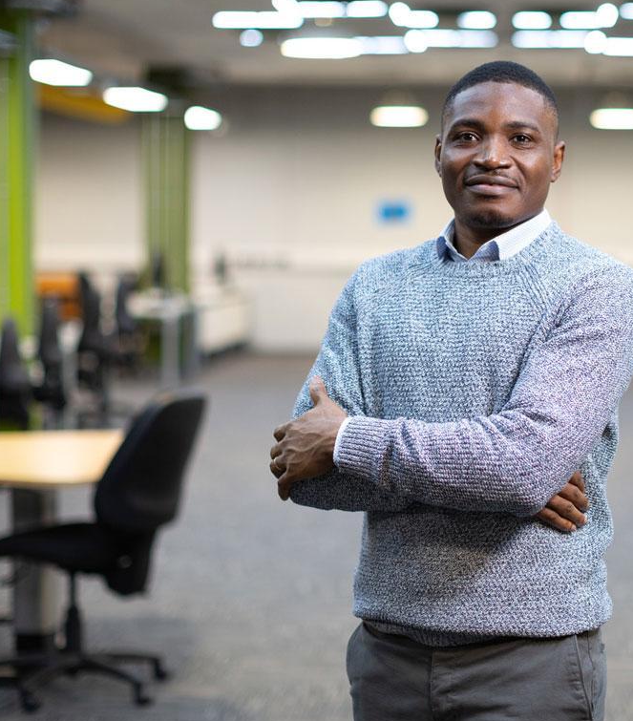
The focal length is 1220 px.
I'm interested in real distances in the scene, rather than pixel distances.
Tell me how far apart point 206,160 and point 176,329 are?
4.64m

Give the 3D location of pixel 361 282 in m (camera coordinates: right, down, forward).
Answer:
(0.07, -0.12, 1.80)

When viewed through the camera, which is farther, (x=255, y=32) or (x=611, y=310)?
(x=255, y=32)

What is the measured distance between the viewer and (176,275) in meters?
14.7

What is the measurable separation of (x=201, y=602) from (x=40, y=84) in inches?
350

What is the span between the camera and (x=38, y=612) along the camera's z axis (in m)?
4.34

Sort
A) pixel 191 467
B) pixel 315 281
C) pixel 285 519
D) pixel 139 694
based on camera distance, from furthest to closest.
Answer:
pixel 315 281
pixel 191 467
pixel 285 519
pixel 139 694

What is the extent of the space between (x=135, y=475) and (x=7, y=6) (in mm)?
6289

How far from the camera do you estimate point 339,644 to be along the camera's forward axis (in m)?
4.60

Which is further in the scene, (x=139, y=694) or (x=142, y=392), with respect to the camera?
(x=142, y=392)

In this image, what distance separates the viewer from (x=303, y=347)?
17.2m

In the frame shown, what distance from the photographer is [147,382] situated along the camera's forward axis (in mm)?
13371

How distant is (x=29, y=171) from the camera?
9182mm

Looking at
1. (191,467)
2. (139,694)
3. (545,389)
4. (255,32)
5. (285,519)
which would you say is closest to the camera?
(545,389)

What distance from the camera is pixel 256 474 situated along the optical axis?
26.2ft

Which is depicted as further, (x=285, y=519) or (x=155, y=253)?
(x=155, y=253)

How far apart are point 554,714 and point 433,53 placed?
12.2 meters

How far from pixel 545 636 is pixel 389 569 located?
232 mm

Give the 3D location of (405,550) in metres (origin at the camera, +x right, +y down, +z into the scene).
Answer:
(0.12, 0.26, 1.68)

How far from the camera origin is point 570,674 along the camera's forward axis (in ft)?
5.33

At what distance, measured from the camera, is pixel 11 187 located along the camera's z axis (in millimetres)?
9127

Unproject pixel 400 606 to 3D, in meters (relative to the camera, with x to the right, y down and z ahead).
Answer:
(0.12, 0.34, 1.67)

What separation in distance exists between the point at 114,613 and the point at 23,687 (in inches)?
40.2
